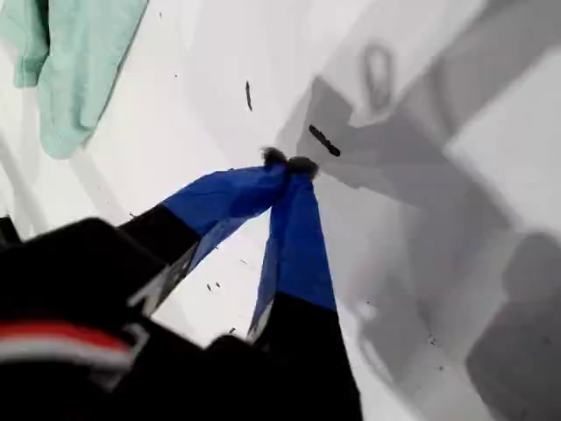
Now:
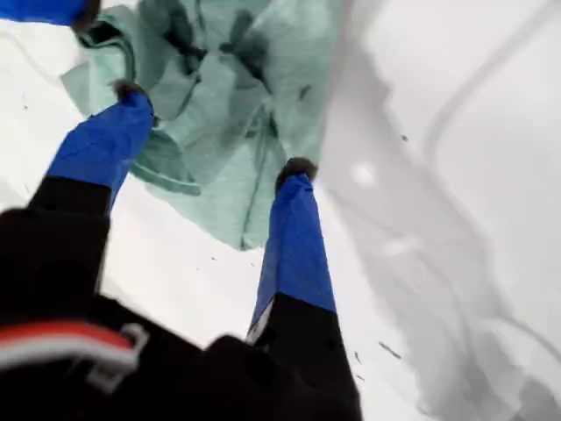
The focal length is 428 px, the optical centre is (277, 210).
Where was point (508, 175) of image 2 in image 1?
out of view
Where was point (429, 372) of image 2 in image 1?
[382, 257]
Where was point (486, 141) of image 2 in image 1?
out of view
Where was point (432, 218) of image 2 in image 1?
out of view
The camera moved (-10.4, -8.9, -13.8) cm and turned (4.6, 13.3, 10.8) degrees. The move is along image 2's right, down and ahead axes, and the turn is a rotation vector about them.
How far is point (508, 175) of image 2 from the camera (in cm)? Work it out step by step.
Match in image 1: out of view, so can't triangulate
Depth ≈ 22.0 cm
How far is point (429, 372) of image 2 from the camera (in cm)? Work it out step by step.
Match in image 1: (382, 257)
Lens distortion: small
Without the rotation = (382, 257) rotated by (-4.6, -13.3, -10.8) degrees = (292, 279)
Disparity in x = 292 − 429 = -137 px
Pixels from centre = 292 − 277 = 15 px
Depth = (focal length × move right − pixels from centre × move ahead) / disparity = (428 × (-10.4) − 15 × (-13.8)) / (-137) = (-4451.2 − (-207)) / (-137) = -4244.2 / (-137) = 31.0 cm
